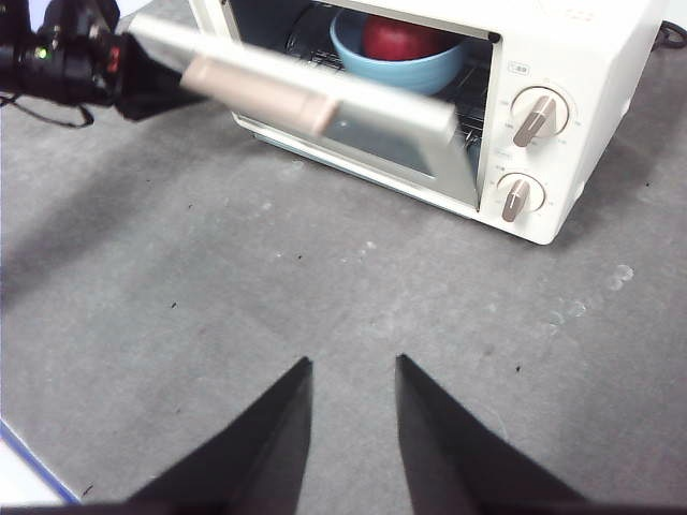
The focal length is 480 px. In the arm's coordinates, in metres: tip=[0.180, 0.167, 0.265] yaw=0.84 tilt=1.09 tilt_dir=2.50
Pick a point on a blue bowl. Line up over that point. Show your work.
Blue bowl: at (400, 67)
Where the gripper would land: below the image
Error right in the image: about 0.023 m
Error up in the image: about 0.296 m
Image right, in the arm's axes = (cos(yaw), sin(yaw)) = (cos(0.84), sin(0.84)) = (0.667, 0.745)
Image up, in the arm's axes = (-sin(yaw), cos(yaw)) = (-0.745, 0.667)
Move = error right * image right + error up * image up = 0.023 * (0.667, 0.745) + 0.296 * (-0.745, 0.667) = (-0.205, 0.215) m
New position = tip + move = (0.180, 0.167) + (-0.205, 0.215) = (-0.025, 0.382) m
Length of the move = sqrt((-0.205)^2 + 0.215^2) = 0.297 m
Lined up before moving (within 0.02 m)? 0.297 >= 0.02, so no
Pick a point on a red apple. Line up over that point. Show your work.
Red apple: at (403, 39)
Where the gripper would land: below the image
Error right in the image: about 0.027 m
Error up in the image: about 0.317 m
Image right, in the arm's axes = (cos(yaw), sin(yaw)) = (cos(0.84), sin(0.84)) = (0.667, 0.745)
Image up, in the arm's axes = (-sin(yaw), cos(yaw)) = (-0.745, 0.667)
Move = error right * image right + error up * image up = 0.027 * (0.667, 0.745) + 0.317 * (-0.745, 0.667) = (-0.218, 0.232) m
New position = tip + move = (0.180, 0.167) + (-0.218, 0.232) = (-0.038, 0.399) m
Length of the move = sqrt((-0.218)^2 + 0.232^2) = 0.318 m
Lined up before moving (within 0.02 m)? 0.318 >= 0.02, so no
